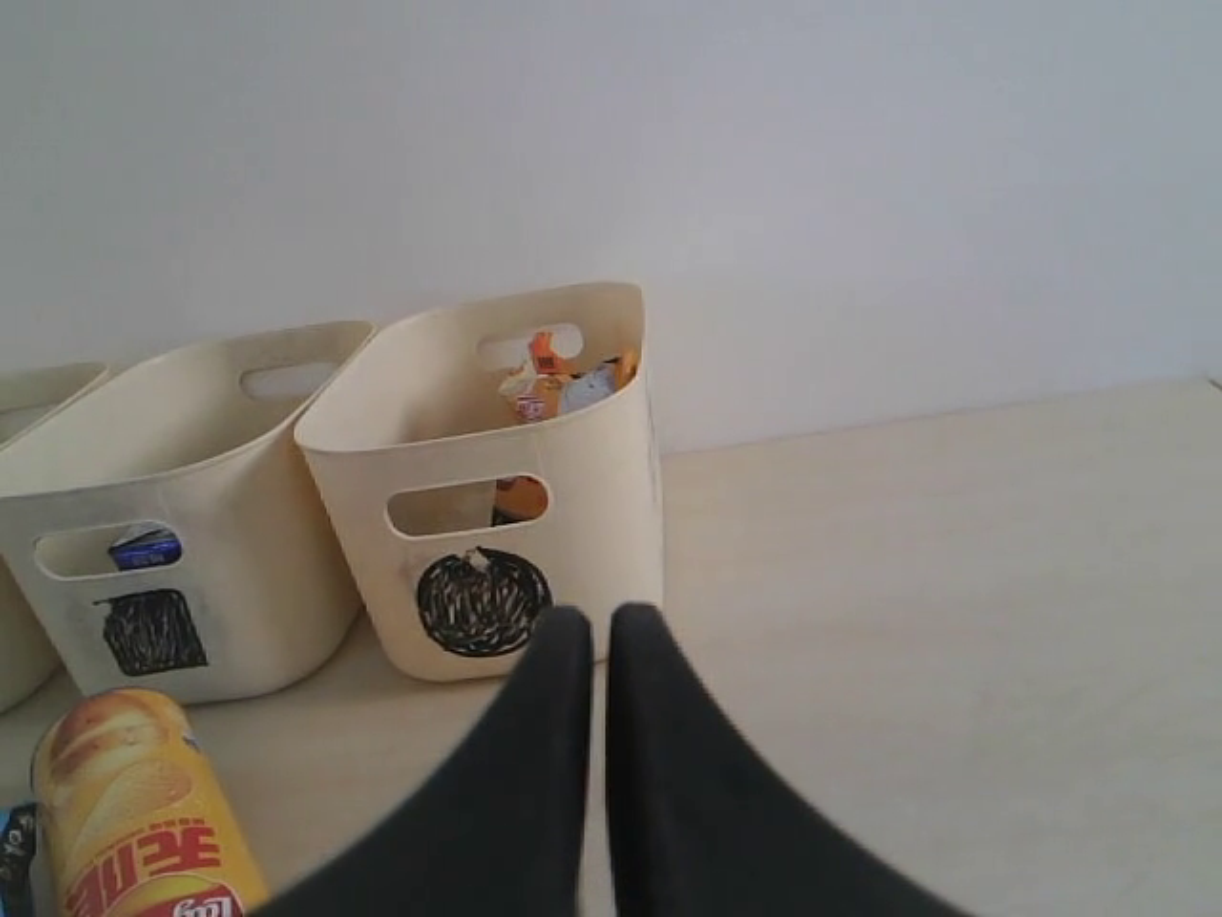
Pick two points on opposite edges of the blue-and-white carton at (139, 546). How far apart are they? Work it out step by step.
Real span ≈ 3.5 cm
Opposite edges: (109, 550), (177, 542)
Span in pixels = √((177 - 109)² + (550 - 542)²) = 68 px
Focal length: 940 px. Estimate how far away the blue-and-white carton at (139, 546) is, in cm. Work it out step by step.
Distance = focal length × real span / span in pixels = 940 × 3.5 / 68 = 48.4 cm
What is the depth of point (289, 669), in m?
0.520
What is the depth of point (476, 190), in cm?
62.9
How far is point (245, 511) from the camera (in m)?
0.477
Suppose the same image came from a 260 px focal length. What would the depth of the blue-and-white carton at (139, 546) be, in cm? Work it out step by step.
Distance = focal length × real span / span in pixels = 260 × 3.5 / 68 = 13.4 cm
